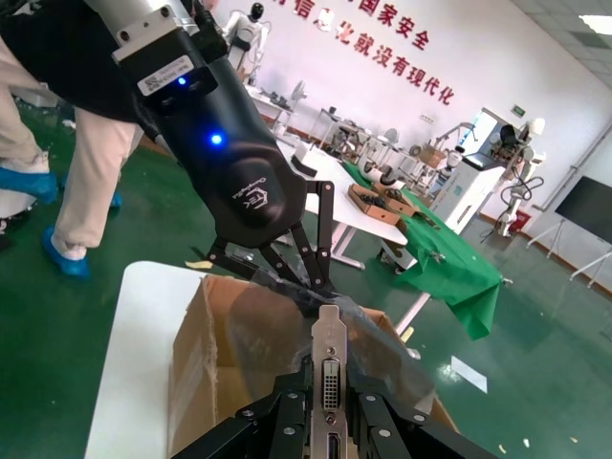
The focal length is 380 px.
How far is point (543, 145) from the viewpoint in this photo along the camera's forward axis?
7.038m

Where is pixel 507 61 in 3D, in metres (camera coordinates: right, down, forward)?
(3.402, -2.911, 6.331)

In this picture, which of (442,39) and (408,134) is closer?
(442,39)

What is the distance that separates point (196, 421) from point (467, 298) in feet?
5.902

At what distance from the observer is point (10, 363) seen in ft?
3.737

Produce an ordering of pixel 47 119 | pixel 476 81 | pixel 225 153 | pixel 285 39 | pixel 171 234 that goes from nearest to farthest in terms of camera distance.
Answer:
1. pixel 225 153
2. pixel 171 234
3. pixel 47 119
4. pixel 285 39
5. pixel 476 81

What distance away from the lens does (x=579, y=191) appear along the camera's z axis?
6234 mm

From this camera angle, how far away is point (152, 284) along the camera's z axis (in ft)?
2.229

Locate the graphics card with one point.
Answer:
(327, 367)

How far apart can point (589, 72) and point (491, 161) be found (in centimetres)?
555.2

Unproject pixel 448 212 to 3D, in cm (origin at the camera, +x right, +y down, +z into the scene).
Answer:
(115.5, -15.9, 308.7)

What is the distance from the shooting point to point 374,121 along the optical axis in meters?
6.380

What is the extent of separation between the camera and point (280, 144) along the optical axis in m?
2.148

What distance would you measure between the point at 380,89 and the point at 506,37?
2278mm

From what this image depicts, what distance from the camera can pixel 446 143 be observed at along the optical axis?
6870 mm

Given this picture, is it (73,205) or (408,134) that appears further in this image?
(408,134)

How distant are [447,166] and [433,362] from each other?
4436 millimetres

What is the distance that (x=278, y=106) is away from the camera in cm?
420.2
